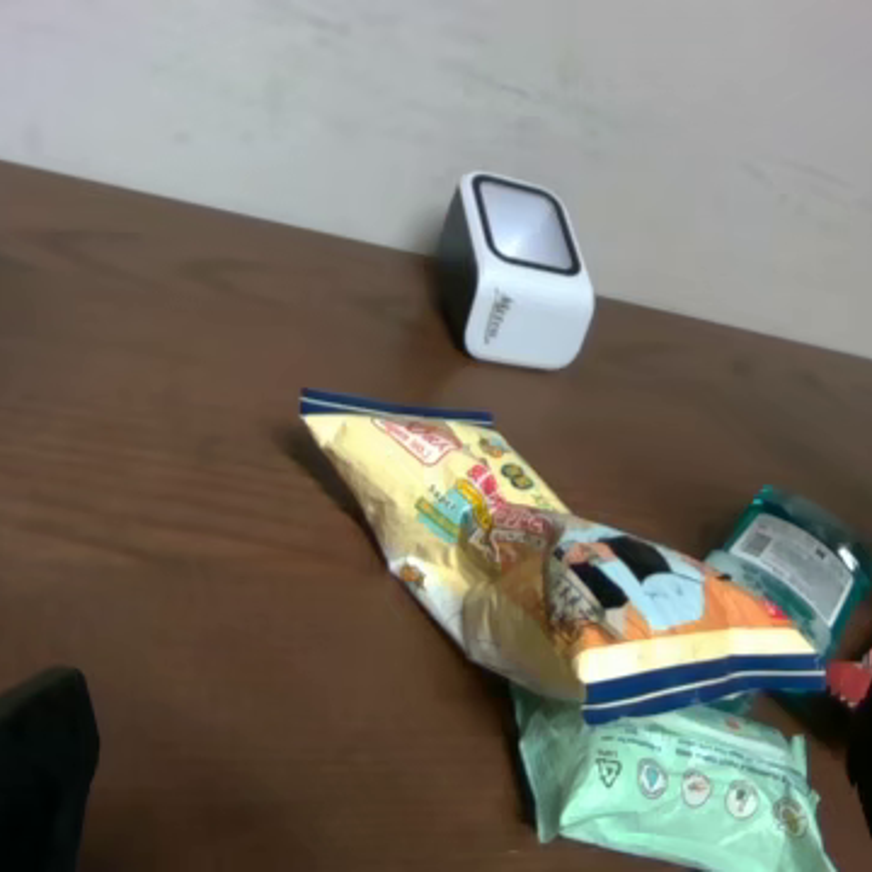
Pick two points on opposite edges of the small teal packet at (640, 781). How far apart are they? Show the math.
Real size ≈ 10.7 cm
Endpoints: (526, 771), (818, 797)
Size in pixels = √((818 - 526)² + (797 - 771)²) = 293 px
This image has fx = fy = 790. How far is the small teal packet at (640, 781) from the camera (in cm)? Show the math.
Distance from the camera = focal length · real size / size in pixels = 790 · 10.7 / 293 = 28.8 cm
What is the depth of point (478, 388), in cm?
49.1
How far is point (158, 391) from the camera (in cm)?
37.9
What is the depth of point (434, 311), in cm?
55.2
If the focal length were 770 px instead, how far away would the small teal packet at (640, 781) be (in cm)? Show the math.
Distance from the camera = focal length · real size / size in pixels = 770 · 10.7 / 293 = 28.1 cm
